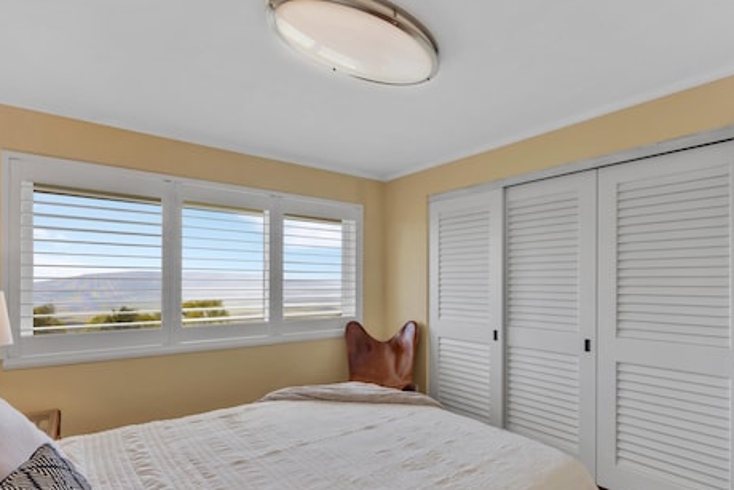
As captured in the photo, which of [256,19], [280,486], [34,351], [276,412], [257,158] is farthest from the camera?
[257,158]

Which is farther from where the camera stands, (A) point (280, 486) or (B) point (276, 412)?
(B) point (276, 412)

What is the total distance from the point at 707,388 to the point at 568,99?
5.78ft

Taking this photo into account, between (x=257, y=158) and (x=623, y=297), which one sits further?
(x=257, y=158)

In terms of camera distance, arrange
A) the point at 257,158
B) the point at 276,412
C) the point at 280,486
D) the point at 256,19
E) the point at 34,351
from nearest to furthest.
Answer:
the point at 280,486 < the point at 256,19 < the point at 276,412 < the point at 34,351 < the point at 257,158

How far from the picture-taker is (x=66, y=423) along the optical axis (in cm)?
250

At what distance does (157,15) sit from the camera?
1.74 metres

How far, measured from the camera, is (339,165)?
147 inches

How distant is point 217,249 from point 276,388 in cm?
121

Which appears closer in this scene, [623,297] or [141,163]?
[623,297]

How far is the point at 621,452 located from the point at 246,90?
120 inches

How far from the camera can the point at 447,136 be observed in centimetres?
301

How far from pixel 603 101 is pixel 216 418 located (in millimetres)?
2781

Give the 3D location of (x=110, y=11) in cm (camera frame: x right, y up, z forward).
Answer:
(-99, 90, 174)

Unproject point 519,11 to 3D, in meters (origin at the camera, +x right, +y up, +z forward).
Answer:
(0.60, 0.90, 1.63)

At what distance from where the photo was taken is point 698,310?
205 centimetres

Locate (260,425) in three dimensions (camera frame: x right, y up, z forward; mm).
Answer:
(-503, -874, 1922)

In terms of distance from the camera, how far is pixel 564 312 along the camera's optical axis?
2639mm

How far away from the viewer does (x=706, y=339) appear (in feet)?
6.61

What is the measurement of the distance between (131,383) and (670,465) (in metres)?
3.33

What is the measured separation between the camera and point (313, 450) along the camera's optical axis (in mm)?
1615

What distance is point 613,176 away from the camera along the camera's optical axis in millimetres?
2440

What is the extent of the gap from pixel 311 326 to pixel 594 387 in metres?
2.24
